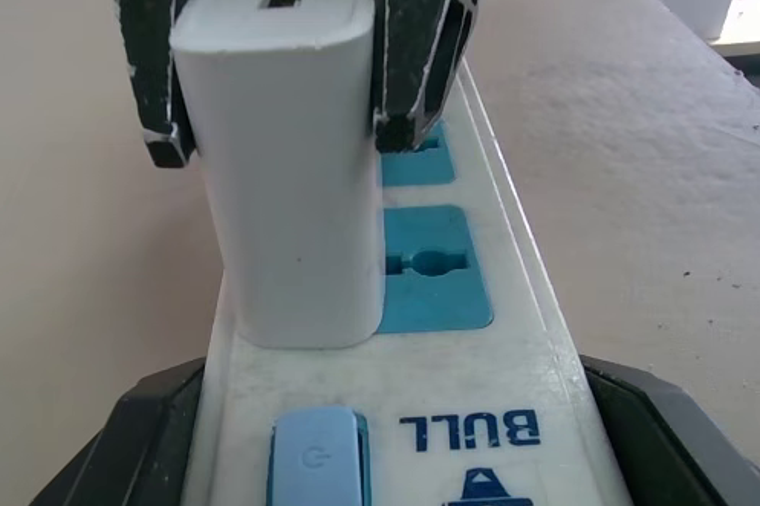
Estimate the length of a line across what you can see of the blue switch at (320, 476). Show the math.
Real size ≈ 1.1 cm
Opposite edges: (271, 476), (361, 476)
Size in pixels = 361 - 271 = 90 px
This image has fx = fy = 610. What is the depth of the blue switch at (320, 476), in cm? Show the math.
Depth = focal length · real size / size in pixels = 610 · 1.1 / 90 = 7.5 cm
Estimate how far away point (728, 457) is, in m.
0.066
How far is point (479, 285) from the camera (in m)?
0.099
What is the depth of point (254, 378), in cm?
9.0
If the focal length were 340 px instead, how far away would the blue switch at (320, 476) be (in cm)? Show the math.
Depth = focal length · real size / size in pixels = 340 · 1.1 / 90 = 4.2 cm
